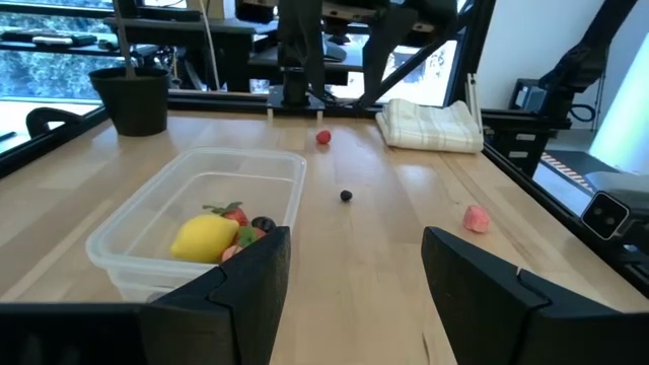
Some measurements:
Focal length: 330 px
Input: Robot self-check: advance 0.1 metres in gripper direction; still short of the dark berry located at (346,196)?
Output: yep
